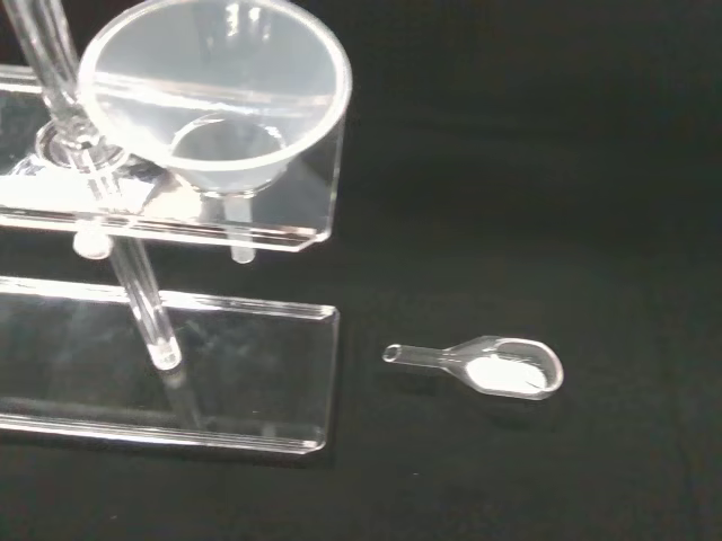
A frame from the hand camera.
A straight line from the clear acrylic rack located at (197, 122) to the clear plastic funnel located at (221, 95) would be 1.5 cm long.
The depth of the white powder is 41.8 cm.
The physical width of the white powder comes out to 1.9 cm.
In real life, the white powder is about 4.8 cm long.
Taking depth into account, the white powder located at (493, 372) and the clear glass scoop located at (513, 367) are 1.3 cm apart.
